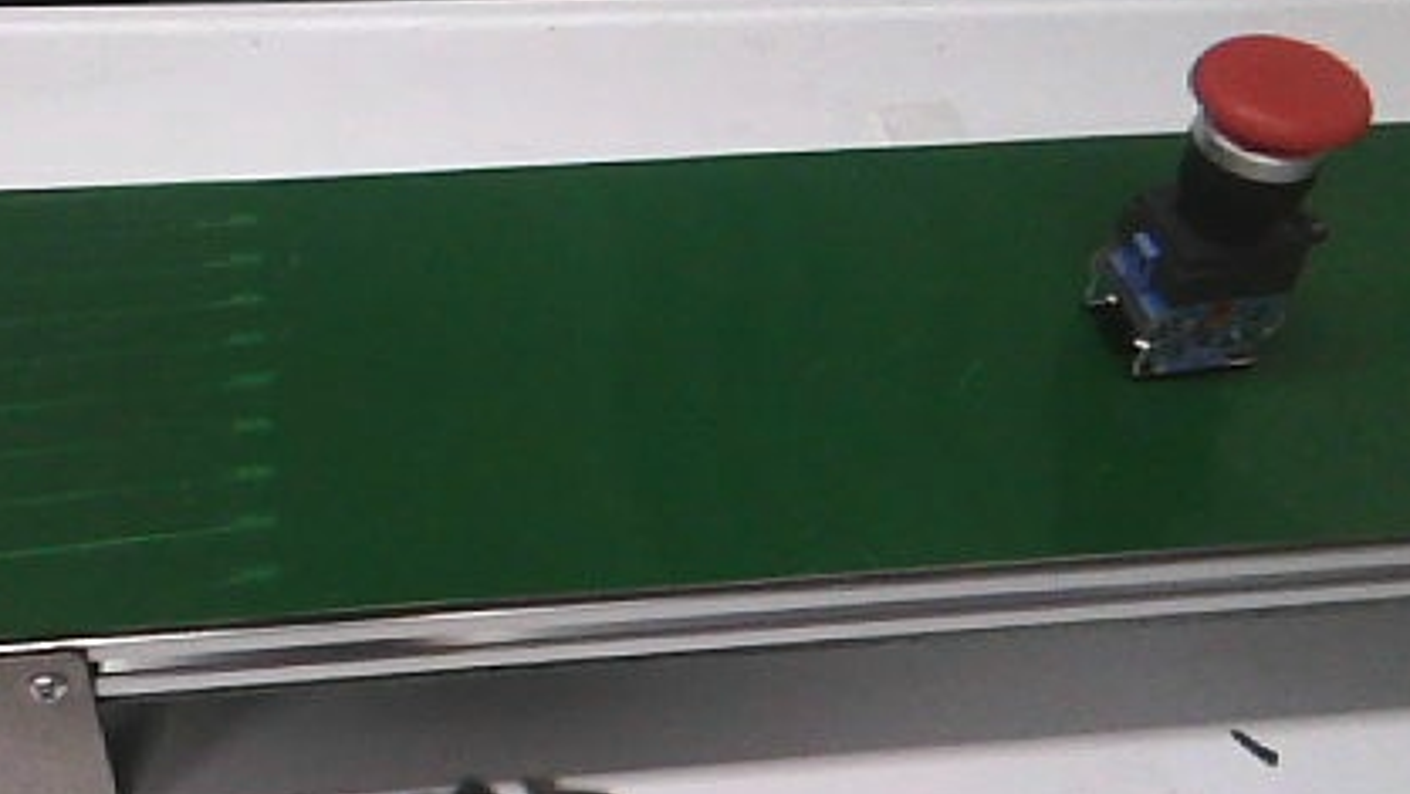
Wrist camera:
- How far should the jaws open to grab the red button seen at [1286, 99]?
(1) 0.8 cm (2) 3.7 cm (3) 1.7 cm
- 2
